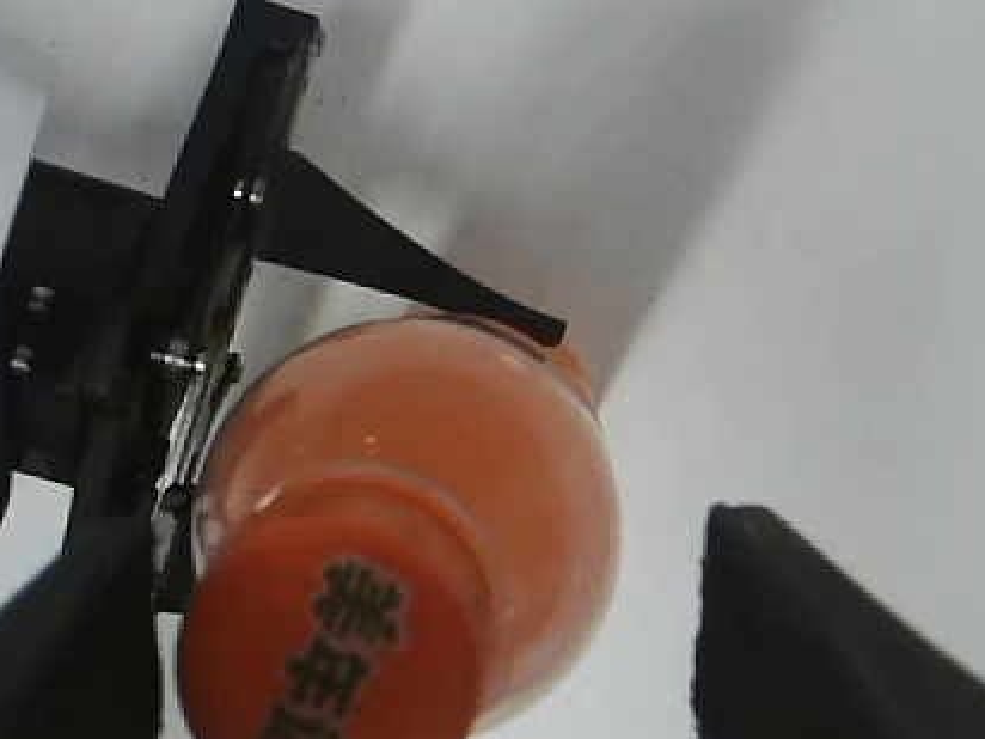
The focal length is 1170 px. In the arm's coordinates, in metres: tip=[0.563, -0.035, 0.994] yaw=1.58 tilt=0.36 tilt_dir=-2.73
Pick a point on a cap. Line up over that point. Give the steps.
Cap: at (335, 661)
Spot straight below the gripper: (432, 605)
Gap right in the image ~ -0.006 m
Gap up in the image ~ 0.001 m
Image right, in the arm's axes = (cos(yaw), sin(yaw)) = (cos(1.58), sin(1.58)) = (-0.009, 1.000)
Image up, in the arm's axes = (-sin(yaw), cos(yaw)) = (-1.000, -0.009)
Move = gap right * image right + gap up * image up = -0.006 * (-0.009, 1.000) + 0.001 * (-1.000, -0.009) = (-0.001, -0.006) m
New position = tip + move = (0.563, -0.035) + (-0.001, -0.006) = (0.562, -0.041) m
Distance to move = sqrt((-0.001)**2 + (-0.006)**2) = 0.006 m
Lined up before the move (within 0.02 m)? 0.006 < 0.02, so yes
